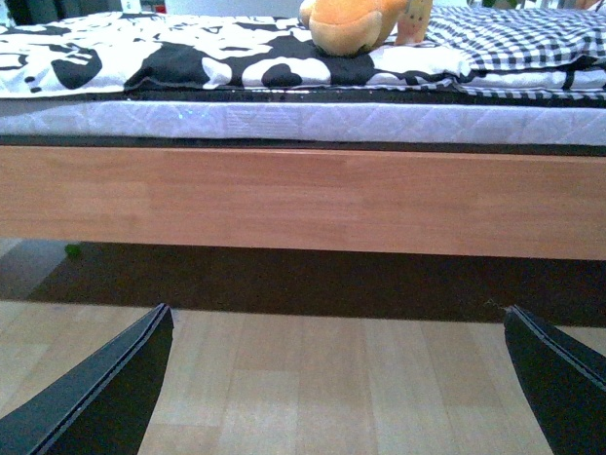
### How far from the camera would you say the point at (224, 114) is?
Around 559mm

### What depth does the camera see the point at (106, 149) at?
Around 572mm

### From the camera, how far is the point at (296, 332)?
Around 832mm

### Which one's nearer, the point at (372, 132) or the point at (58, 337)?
The point at (372, 132)

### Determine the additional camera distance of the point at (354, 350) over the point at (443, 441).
Around 183mm

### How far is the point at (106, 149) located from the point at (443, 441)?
Around 686mm

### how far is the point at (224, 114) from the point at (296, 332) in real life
Around 485mm

